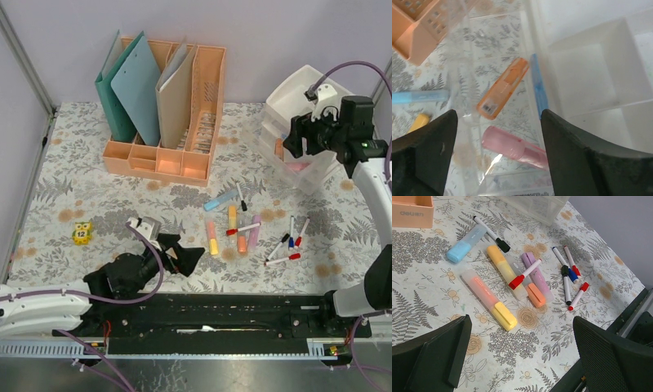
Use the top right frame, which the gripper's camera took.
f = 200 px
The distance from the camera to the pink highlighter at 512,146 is 21.8 centimeters.
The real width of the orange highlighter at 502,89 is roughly 2.4 centimeters.
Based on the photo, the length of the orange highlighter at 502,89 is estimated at 8.6 centimeters.
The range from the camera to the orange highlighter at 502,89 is 23.4 centimeters.
